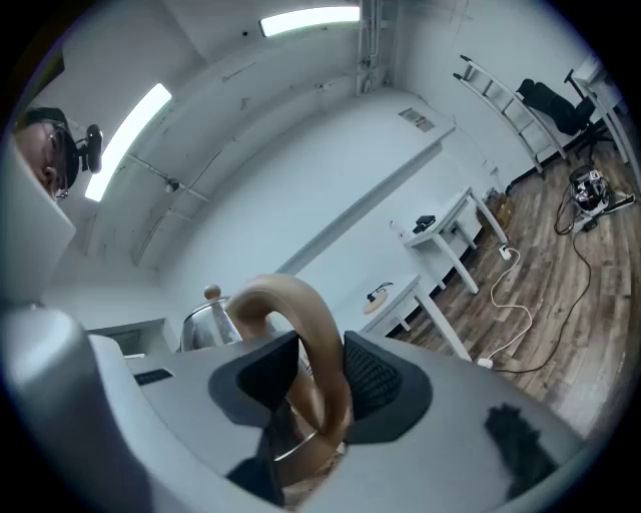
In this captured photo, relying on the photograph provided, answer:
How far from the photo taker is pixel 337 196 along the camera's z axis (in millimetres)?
1664

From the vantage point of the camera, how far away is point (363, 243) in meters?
1.701

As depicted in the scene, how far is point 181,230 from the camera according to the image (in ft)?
6.114

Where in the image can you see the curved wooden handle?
(300, 332)

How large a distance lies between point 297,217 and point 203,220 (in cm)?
144.2

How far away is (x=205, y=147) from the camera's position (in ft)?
4.502

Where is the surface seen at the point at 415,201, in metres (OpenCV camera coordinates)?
(1.193, -0.687, 1.703)

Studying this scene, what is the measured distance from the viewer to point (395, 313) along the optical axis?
0.609 m

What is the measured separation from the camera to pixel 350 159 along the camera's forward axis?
1.723 meters

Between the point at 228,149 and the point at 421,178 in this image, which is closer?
the point at 228,149

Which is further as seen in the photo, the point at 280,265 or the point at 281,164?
the point at 281,164

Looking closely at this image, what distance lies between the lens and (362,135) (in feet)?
5.796

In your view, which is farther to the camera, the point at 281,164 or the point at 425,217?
the point at 281,164

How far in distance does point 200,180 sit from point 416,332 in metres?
3.145

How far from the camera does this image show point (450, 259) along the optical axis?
41.47 inches

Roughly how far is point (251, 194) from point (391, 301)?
1.960 m

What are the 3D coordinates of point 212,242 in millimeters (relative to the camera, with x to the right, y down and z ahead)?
(-1459, -166, 1760)

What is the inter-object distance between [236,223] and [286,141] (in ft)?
4.538
